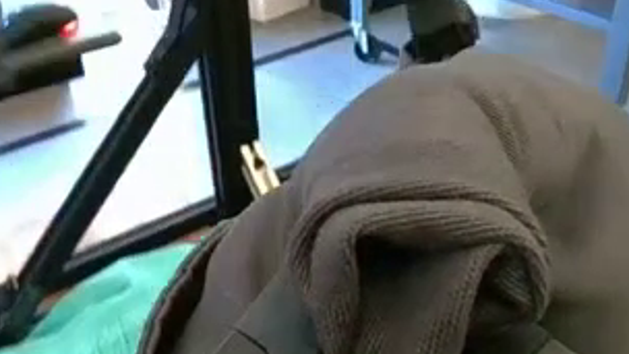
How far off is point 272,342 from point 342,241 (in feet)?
0.047

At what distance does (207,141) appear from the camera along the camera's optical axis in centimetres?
56.4

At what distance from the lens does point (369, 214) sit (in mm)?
81

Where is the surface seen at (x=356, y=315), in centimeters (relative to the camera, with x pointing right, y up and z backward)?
(0.5, -1.6, -7.8)

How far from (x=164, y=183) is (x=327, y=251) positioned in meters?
0.553

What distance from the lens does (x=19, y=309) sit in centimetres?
52.1

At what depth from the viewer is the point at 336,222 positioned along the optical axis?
8.1 centimetres

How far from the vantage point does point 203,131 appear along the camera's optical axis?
1.914 feet

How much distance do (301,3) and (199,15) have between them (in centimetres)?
310.9

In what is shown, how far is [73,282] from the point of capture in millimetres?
562

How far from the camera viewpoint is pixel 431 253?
0.079 m

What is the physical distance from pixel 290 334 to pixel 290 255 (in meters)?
0.011

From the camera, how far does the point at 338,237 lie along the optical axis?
0.079 meters

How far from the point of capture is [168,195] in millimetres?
617

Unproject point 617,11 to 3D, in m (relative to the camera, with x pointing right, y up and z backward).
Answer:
(0.949, 0.521, -2.124)

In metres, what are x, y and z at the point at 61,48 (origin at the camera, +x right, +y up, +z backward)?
(-0.338, 0.171, -0.874)
